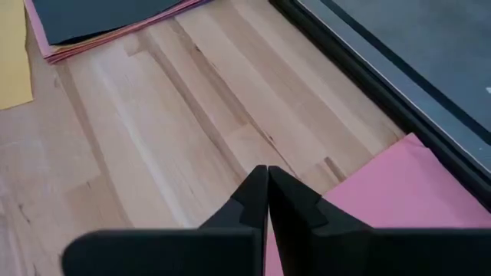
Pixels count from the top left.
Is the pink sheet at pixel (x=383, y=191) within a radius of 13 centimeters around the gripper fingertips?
No.
